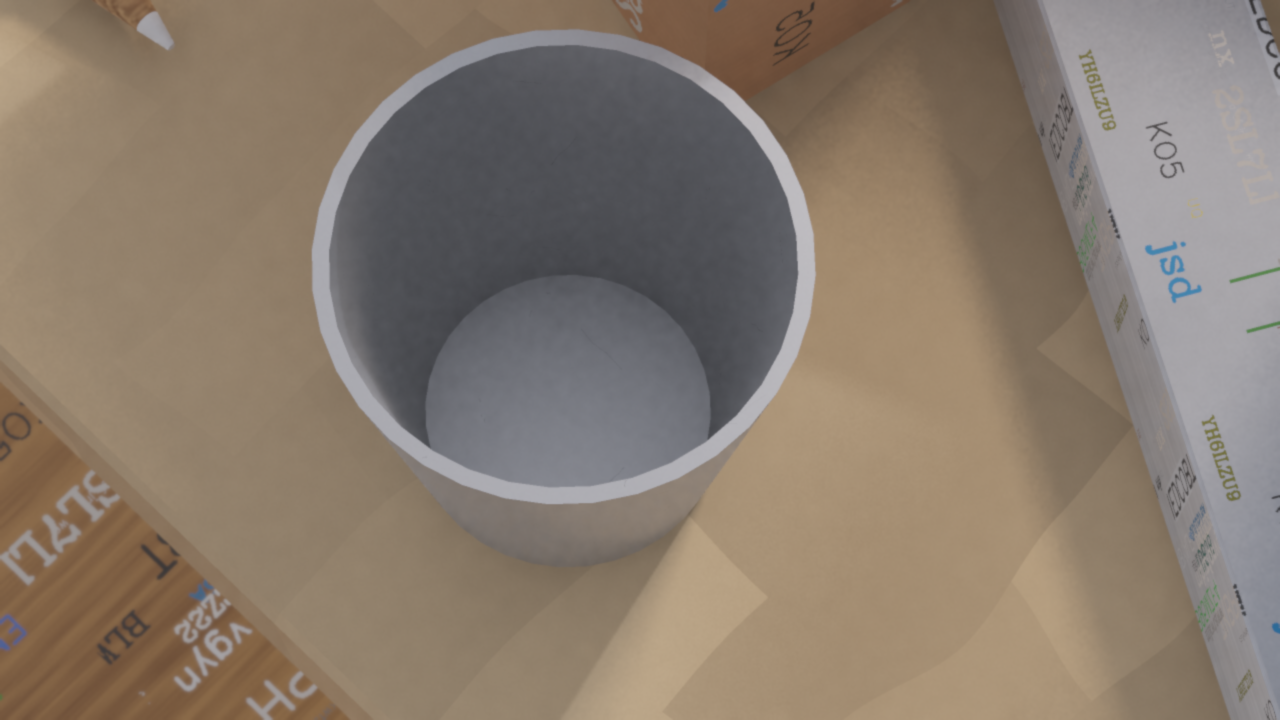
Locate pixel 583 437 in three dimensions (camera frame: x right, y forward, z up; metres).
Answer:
(-0.011, 0.787, -0.015)

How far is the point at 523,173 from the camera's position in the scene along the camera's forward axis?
75.9 centimetres

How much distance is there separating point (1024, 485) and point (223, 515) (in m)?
0.16

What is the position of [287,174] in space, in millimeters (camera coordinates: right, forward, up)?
(-71, 808, 37)

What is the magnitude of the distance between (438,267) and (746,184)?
7.3 cm

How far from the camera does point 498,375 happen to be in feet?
2.60

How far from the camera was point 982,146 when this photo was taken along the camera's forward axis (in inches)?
31.94

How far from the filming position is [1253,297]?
0.76 meters

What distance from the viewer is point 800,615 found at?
2.561 feet

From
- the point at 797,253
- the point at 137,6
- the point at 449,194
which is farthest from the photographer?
the point at 137,6

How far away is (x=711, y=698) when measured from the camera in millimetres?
775

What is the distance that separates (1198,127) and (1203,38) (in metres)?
0.02

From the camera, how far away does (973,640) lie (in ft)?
2.56

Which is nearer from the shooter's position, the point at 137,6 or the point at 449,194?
the point at 449,194

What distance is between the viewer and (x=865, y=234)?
0.81 meters

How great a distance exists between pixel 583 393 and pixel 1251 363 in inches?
5.17

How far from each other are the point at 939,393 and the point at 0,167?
194 millimetres

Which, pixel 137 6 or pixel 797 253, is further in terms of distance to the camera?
pixel 137 6

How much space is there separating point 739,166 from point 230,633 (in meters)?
0.99

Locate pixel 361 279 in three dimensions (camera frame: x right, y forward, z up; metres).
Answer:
(-0.051, 0.731, 0.015)

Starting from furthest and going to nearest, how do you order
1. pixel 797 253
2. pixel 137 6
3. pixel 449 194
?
pixel 137 6, pixel 449 194, pixel 797 253

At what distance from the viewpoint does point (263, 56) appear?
0.82 m
